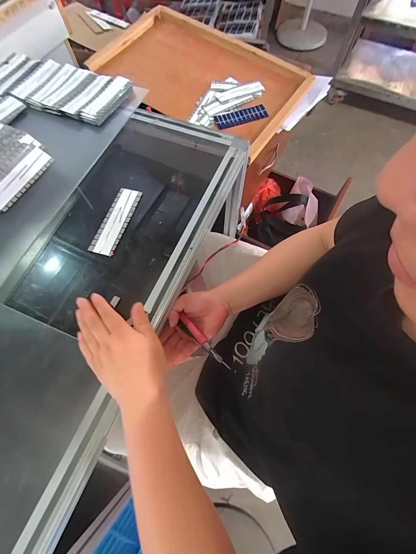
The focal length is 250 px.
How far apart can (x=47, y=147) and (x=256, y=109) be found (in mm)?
460

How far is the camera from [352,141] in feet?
4.911

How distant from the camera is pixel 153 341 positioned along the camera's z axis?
28.7cm

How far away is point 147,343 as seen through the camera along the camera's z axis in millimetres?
283

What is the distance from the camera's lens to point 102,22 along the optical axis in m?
1.016

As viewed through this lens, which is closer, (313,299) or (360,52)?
(313,299)

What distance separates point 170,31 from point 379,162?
1.499 meters

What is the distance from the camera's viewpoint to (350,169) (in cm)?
157.3

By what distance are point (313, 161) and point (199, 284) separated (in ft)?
4.312

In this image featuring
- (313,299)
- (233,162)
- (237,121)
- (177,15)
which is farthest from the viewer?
(177,15)

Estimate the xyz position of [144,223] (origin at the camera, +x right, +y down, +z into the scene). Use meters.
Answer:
(-0.150, -0.125, 0.586)

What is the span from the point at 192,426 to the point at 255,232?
79.2 centimetres

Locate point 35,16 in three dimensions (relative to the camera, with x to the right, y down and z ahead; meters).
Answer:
(-0.449, -0.679, 0.650)

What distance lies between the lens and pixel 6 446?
27.7 cm

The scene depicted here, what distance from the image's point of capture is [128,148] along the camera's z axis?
48.3cm

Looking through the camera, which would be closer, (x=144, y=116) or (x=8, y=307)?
(x=8, y=307)

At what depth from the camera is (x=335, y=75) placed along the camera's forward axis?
1.582 metres

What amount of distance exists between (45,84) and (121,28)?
792 mm

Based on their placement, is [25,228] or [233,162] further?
[233,162]

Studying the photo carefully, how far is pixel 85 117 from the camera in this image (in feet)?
1.593

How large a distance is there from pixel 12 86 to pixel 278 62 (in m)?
0.616

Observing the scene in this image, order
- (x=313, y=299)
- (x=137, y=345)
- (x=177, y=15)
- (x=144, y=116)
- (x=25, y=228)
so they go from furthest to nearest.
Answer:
(x=177, y=15)
(x=144, y=116)
(x=25, y=228)
(x=137, y=345)
(x=313, y=299)

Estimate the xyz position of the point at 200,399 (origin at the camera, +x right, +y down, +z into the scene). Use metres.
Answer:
(-0.013, 0.214, 0.427)
